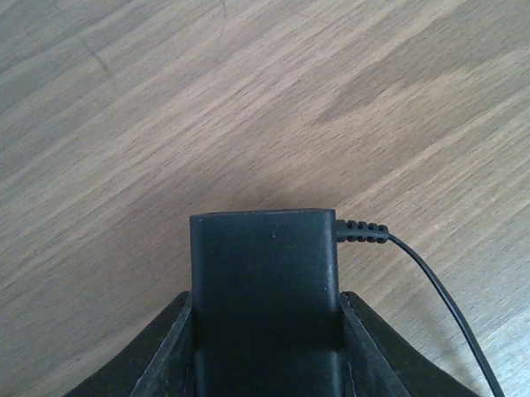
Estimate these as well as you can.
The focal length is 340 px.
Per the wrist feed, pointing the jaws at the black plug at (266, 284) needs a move up.
